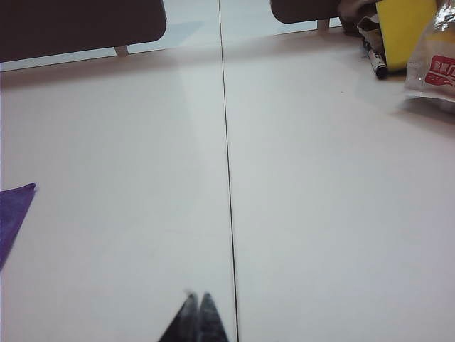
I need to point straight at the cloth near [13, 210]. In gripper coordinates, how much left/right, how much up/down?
To center the cloth near [13, 210] on the tool axis, the gripper moves 203 mm to the left and 113 mm down.

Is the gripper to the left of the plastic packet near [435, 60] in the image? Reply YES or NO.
YES

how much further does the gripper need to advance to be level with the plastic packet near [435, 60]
286 mm along the approach axis.

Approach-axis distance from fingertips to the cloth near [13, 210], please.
177 mm more.

